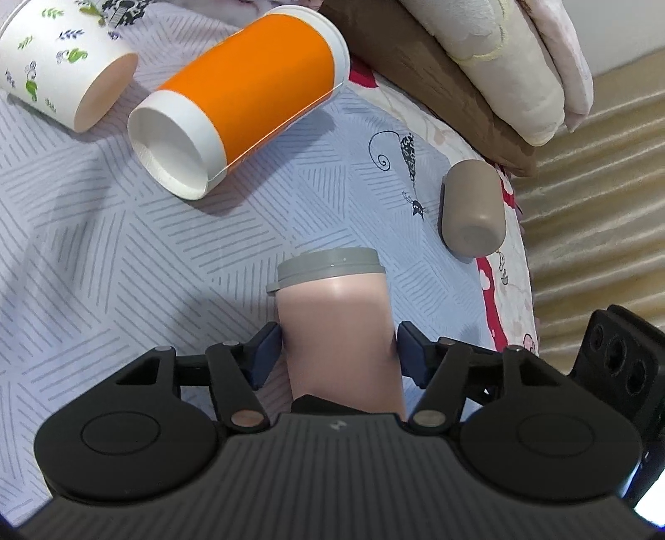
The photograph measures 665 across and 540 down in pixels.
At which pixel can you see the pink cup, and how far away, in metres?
(338,328), 0.132 metres

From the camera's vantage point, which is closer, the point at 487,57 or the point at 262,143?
the point at 262,143

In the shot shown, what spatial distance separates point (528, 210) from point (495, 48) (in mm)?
838

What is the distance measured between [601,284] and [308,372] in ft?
3.13

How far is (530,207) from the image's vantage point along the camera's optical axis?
0.99 m

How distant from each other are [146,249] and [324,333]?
0.327 feet

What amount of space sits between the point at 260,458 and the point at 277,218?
0.17m

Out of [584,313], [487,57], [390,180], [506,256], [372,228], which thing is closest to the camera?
[372,228]

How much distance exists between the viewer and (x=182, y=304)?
14.4 cm

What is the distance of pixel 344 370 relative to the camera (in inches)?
5.12

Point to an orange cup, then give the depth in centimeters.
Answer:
[245,95], 13.2 centimeters

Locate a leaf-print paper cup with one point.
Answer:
(58, 58)

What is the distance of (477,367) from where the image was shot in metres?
0.09

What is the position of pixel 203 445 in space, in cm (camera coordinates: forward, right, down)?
(4.9, -2.7, 3.8)

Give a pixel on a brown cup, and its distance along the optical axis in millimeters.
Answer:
[471,212], 305 millimeters

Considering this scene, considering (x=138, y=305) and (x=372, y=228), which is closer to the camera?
(x=138, y=305)

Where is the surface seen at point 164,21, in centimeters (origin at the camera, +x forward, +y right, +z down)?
(15.7, -13.2, -18.0)

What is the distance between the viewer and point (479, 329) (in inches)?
13.95

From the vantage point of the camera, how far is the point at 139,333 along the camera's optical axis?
124 millimetres

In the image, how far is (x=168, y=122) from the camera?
111 millimetres

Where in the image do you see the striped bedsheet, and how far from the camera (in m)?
(124,249), 0.129 m

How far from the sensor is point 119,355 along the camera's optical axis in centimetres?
11.3
